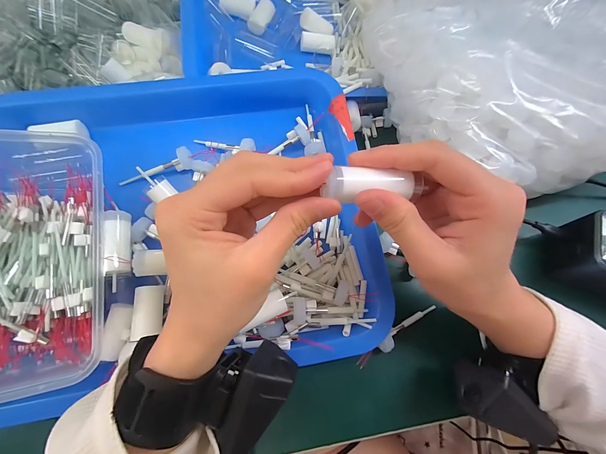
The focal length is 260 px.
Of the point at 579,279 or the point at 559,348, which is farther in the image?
the point at 579,279

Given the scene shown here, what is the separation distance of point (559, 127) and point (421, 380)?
0.761 feet

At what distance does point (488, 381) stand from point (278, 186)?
178 millimetres

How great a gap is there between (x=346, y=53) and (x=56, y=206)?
1.112 ft

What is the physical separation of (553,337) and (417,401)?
109 millimetres

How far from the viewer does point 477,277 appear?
0.444ft

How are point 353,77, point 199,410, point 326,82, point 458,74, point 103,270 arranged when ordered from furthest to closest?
point 353,77, point 326,82, point 458,74, point 103,270, point 199,410

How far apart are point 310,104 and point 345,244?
0.153 m

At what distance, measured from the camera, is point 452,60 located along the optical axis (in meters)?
0.229

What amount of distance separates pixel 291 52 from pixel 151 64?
157mm

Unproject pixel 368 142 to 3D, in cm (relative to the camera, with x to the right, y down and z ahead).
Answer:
(7.5, -9.6, 29.3)

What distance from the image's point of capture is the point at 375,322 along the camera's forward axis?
0.650 ft

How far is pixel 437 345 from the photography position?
21.6cm

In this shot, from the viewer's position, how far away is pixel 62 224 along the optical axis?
18.3cm

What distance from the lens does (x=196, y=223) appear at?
11.9 centimetres

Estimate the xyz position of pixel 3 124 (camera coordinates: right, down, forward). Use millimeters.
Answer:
(-259, -88, 224)

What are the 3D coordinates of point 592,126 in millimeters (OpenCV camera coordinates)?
(231, -80, 206)

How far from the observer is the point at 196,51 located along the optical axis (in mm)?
270

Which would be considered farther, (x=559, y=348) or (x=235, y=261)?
(x=559, y=348)

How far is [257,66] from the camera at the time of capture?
29.8cm

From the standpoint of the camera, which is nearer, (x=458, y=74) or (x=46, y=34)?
(x=458, y=74)

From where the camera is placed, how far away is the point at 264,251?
127mm

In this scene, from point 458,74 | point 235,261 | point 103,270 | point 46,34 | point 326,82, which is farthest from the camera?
point 46,34
